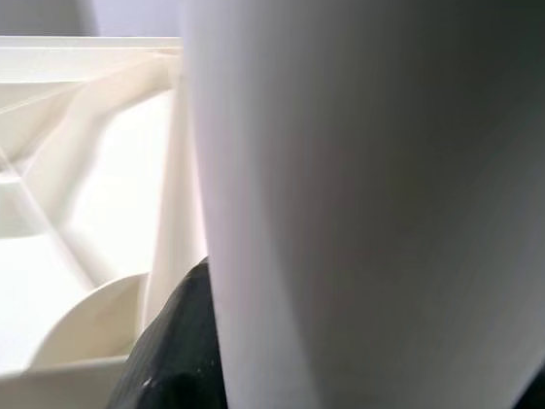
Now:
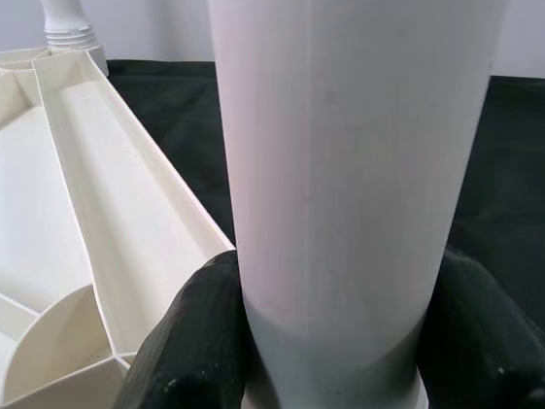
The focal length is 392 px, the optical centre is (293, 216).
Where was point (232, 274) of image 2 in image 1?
on the gripper
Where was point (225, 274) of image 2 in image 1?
on the gripper
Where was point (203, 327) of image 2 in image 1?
on the gripper
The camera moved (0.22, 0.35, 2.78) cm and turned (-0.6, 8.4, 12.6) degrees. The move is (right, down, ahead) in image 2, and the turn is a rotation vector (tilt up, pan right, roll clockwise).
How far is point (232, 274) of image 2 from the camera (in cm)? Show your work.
Match in image 1: it moves with the camera, so can't triangulate
Depth by eye ~ 7.3 cm
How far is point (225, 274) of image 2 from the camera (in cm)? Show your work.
Match in image 1: it moves with the camera, so can't triangulate
Depth by eye ~ 7.3 cm
